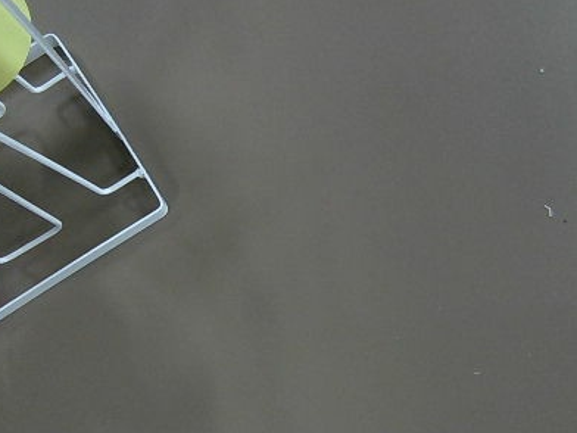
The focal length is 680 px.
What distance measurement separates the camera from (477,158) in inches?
16.19

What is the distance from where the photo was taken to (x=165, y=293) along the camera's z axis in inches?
15.69

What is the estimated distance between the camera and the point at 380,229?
0.403 metres

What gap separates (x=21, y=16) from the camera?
0.291 metres

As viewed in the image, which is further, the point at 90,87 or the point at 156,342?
the point at 90,87

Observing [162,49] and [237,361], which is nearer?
[237,361]

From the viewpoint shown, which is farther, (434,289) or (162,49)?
(162,49)

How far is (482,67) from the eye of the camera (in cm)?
42.4

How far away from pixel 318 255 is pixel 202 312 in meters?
0.076

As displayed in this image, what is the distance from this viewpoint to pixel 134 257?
1.325 feet

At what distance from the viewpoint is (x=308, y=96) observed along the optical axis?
42.2 cm

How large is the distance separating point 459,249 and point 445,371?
2.81 inches

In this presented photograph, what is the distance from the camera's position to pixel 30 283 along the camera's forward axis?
0.402 m

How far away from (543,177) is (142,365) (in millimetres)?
260

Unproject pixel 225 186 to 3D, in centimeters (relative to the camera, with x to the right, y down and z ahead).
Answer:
(-3.7, -1.8, 41.1)

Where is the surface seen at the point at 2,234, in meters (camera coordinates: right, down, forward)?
(-0.171, 0.011, 0.408)

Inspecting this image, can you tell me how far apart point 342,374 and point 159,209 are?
14.3cm

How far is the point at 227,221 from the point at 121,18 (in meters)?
0.146

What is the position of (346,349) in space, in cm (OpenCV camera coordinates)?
(3.3, 7.7, 38.9)

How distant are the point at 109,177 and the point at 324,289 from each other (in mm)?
145

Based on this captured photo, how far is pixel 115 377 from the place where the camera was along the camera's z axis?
389mm
